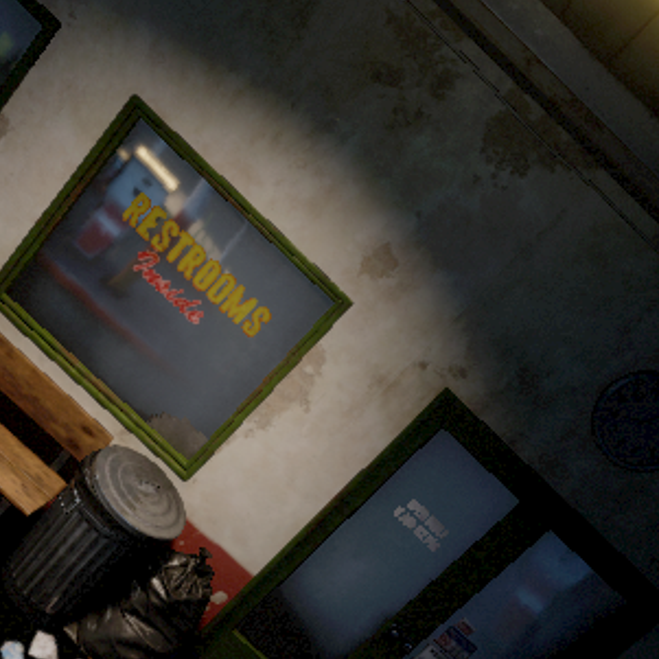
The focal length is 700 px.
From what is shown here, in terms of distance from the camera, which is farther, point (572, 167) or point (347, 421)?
point (347, 421)

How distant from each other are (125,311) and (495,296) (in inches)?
89.1

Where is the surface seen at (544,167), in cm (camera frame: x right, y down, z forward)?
(118, -87, 392)

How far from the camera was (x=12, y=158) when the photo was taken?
436 centimetres

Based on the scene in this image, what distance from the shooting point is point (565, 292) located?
3972 millimetres

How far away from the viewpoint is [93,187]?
172 inches

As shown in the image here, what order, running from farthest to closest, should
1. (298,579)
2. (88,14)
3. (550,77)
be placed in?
(298,579)
(88,14)
(550,77)

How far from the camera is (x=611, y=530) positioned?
409 centimetres

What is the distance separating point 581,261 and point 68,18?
3.22 m

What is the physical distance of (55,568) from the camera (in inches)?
153

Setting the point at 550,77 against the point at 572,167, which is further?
the point at 572,167

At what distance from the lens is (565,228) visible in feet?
12.9

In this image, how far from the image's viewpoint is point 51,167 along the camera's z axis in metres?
4.33

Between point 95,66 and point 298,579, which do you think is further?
point 298,579

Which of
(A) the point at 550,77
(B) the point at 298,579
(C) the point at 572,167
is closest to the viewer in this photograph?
(A) the point at 550,77

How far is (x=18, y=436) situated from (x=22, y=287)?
97 centimetres

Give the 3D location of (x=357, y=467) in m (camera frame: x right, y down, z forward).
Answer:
(0.18, 0.87, 4.27)

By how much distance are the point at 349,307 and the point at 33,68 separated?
230cm

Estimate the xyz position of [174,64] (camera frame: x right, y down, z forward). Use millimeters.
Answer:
(-876, -1478, 4152)

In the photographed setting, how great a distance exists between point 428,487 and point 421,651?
1147mm

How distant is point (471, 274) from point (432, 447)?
1.09 metres

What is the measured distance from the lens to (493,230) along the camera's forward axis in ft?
13.1

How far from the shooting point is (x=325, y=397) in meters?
4.25
